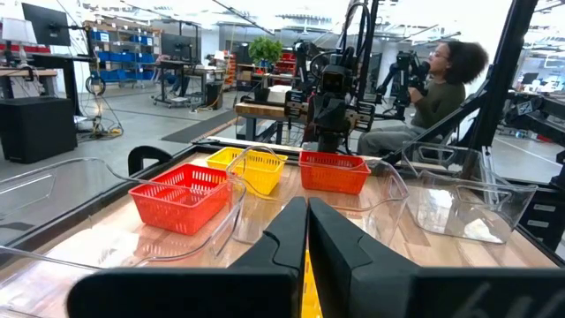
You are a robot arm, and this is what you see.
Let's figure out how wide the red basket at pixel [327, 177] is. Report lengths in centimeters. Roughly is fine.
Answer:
14 cm
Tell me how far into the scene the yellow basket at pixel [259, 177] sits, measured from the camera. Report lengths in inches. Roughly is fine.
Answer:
23 in
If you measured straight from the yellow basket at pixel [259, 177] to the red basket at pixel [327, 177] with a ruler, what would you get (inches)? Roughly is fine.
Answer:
6 in
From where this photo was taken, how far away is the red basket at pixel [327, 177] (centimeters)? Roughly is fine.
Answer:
64 cm
